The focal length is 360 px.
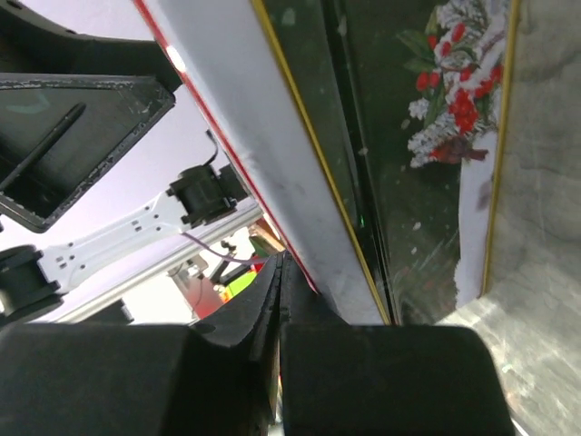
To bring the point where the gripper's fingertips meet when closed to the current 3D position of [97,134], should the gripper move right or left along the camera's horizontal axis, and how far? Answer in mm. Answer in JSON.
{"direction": "left", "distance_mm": 81}

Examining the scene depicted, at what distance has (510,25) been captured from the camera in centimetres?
7.7

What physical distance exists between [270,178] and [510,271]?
0.336 feet

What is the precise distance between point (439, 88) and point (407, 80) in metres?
0.01

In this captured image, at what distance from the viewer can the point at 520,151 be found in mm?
96

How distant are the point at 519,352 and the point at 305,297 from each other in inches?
4.51

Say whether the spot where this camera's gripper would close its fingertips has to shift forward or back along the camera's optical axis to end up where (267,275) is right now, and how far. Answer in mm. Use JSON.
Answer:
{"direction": "back", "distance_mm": 36}

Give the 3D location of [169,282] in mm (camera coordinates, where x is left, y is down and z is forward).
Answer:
(412, 215, 1142)

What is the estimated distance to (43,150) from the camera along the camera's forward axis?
152mm

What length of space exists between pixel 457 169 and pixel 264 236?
2.862 ft

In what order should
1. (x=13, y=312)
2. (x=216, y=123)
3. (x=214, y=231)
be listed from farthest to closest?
1. (x=214, y=231)
2. (x=13, y=312)
3. (x=216, y=123)

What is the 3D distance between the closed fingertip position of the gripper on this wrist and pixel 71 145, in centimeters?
10.6

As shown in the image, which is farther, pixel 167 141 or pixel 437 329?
pixel 167 141

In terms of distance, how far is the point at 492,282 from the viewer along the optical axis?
0.464 ft

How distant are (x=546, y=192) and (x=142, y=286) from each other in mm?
977

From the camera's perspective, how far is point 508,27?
0.08 meters

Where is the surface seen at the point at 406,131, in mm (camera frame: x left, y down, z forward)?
(-25, -19, 81)

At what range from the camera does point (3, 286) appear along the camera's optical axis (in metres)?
0.45

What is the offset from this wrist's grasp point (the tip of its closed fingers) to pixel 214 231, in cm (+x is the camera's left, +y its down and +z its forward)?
(20.8, 2.0, 77.2)

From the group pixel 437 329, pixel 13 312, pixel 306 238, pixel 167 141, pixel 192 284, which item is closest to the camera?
pixel 437 329

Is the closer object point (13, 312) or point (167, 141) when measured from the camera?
point (13, 312)

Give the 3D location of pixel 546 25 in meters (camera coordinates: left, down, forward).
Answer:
(-0.052, -0.039, 0.073)

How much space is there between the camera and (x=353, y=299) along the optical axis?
0.358 feet

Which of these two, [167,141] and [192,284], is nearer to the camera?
[167,141]

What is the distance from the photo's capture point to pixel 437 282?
0.13 m

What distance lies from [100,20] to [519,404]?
804 millimetres

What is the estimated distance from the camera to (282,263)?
124 millimetres
